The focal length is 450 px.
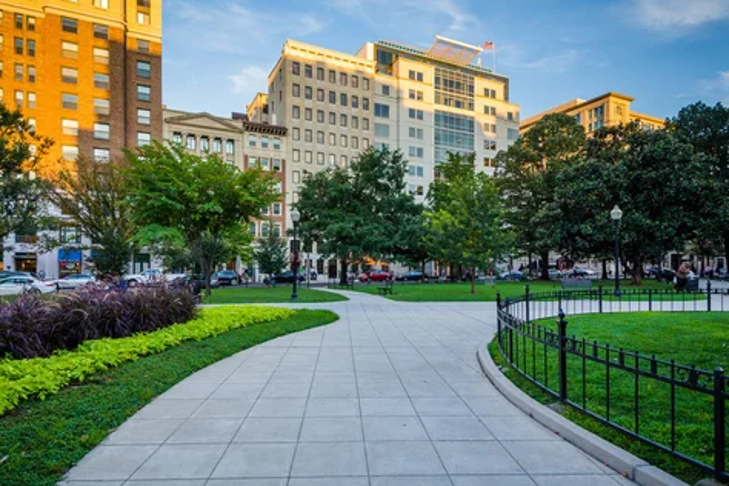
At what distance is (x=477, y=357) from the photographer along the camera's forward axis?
9.04 m

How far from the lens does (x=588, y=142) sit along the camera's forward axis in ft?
133

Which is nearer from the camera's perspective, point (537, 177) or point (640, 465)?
point (640, 465)

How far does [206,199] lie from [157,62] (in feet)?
132

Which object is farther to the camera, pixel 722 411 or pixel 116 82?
pixel 116 82

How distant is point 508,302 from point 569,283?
702 inches

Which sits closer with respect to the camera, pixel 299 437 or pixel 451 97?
pixel 299 437

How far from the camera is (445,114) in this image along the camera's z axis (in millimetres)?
80288

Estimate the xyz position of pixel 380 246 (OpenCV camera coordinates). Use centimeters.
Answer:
(130, 35, 3819)

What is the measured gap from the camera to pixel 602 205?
3544 cm

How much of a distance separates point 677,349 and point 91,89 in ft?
188

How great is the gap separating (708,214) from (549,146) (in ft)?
62.4

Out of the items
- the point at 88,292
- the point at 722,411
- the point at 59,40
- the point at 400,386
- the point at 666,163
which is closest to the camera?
the point at 722,411

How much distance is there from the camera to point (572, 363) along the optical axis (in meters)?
8.29

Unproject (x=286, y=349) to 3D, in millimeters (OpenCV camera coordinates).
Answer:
(-1766, 2417, 10091)

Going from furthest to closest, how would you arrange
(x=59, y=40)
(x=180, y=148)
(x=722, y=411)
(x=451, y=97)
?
(x=451, y=97), (x=59, y=40), (x=180, y=148), (x=722, y=411)

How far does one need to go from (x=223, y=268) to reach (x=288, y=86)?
91.9 feet

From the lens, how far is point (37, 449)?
4153 millimetres

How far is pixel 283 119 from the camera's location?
67.3 m

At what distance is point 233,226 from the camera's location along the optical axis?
78.2 ft

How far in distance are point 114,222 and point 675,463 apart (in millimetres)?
37091

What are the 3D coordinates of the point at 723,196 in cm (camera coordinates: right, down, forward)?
(2601, -336, 3420)

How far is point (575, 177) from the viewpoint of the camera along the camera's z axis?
37.8 m
